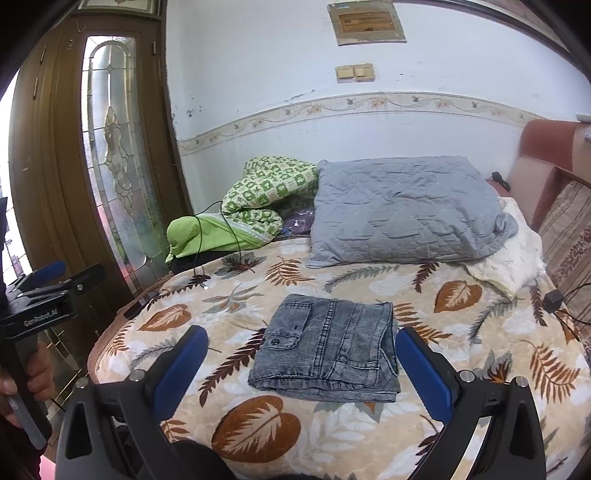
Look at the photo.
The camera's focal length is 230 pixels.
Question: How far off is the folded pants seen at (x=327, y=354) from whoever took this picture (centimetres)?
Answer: The depth is 31.5 centimetres.

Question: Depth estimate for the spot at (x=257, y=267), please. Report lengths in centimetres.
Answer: Around 73.3 centimetres.

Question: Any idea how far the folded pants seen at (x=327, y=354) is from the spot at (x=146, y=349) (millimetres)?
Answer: Approximately 429 millimetres.

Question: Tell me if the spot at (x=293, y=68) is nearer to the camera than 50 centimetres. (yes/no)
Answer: no

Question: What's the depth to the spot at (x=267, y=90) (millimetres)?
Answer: Roughly 985 millimetres from the viewpoint.

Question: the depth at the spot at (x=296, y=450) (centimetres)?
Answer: The spot at (x=296, y=450) sits about 21.1 centimetres away.

